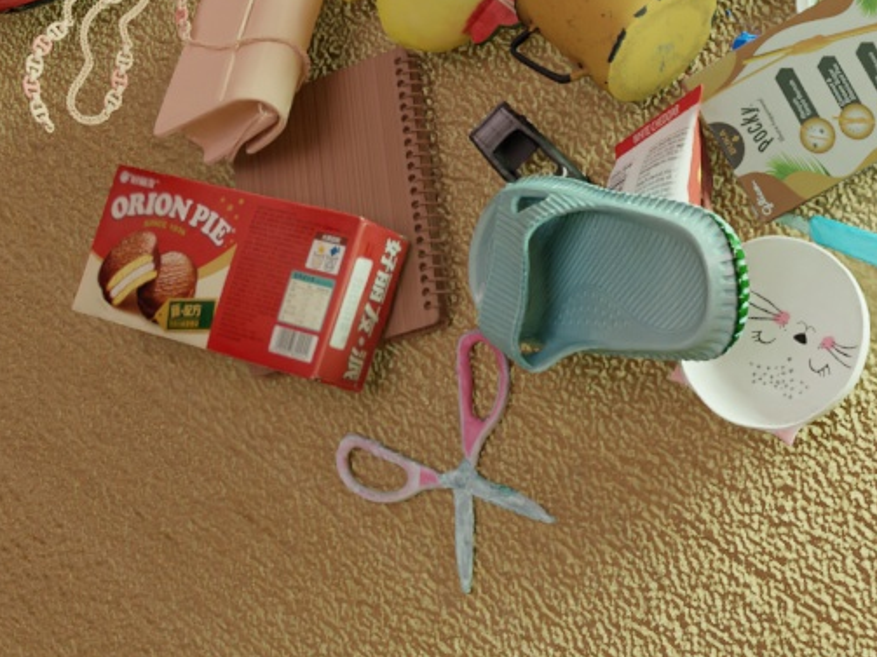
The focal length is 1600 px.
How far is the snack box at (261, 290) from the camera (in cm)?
112.3
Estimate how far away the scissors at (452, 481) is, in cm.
105.7
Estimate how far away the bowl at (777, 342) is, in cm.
95.3
